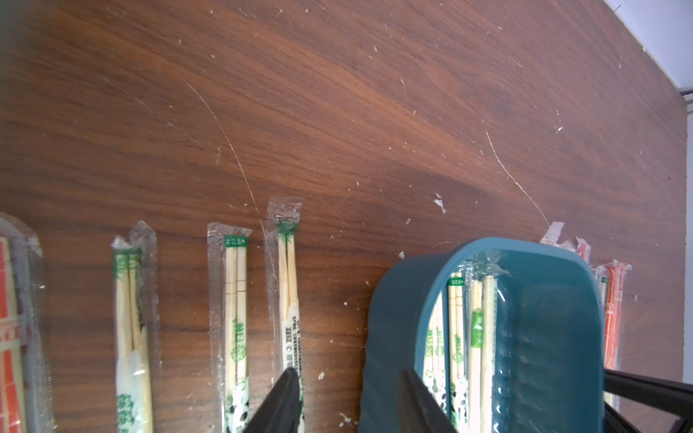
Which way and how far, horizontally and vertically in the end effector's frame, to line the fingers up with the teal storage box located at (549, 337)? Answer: 16.1 cm to the right; 6.7 cm down
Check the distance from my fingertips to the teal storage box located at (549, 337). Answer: 18.9 cm
